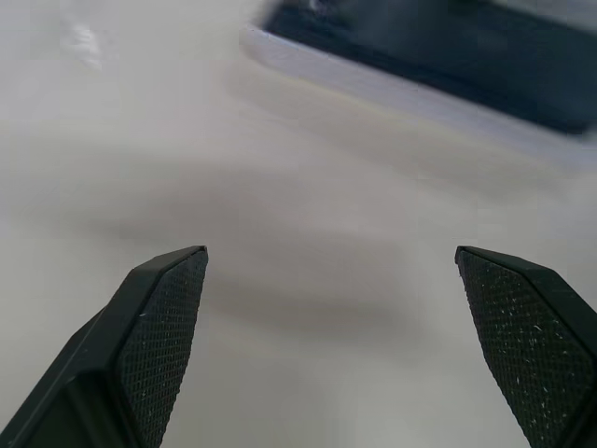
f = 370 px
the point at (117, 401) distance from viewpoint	6 centimeters
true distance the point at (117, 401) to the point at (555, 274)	8 centimeters
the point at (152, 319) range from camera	7 centimeters
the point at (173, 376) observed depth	8 centimeters
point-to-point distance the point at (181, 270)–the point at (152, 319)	2 centimeters
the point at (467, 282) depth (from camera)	10 centimeters
